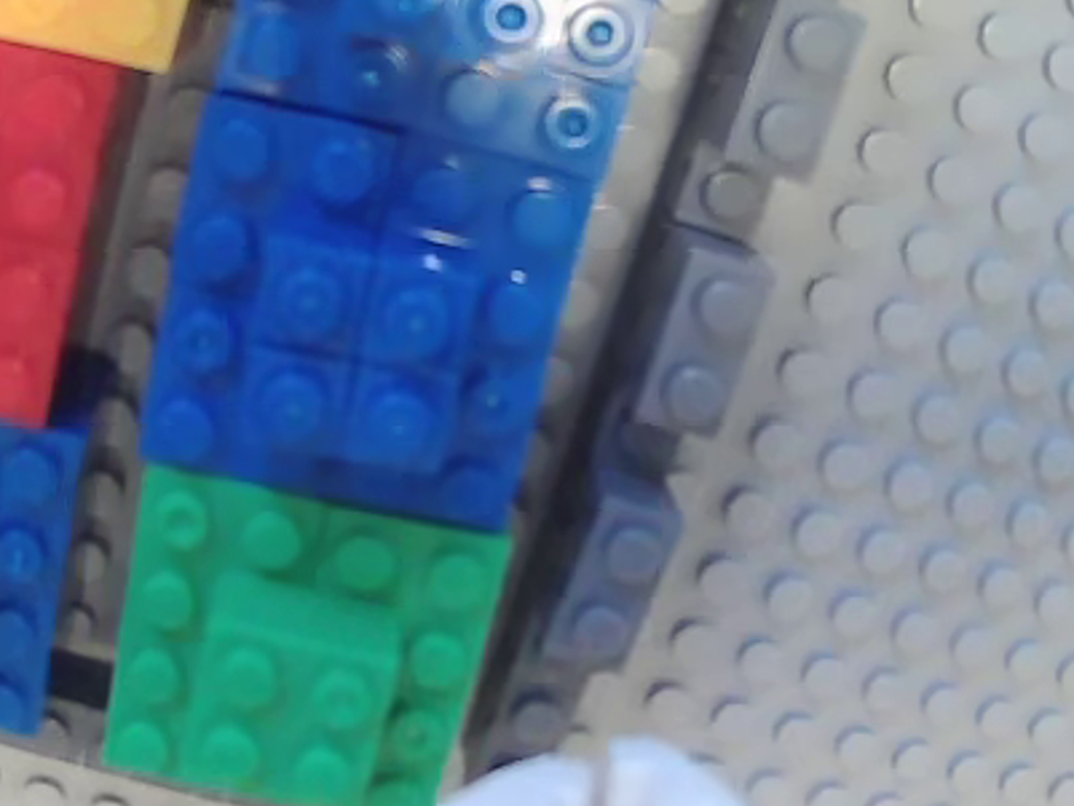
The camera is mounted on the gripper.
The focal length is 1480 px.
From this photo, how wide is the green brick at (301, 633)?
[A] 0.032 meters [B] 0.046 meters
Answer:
A
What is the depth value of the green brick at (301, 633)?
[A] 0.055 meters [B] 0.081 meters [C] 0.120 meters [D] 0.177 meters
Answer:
C
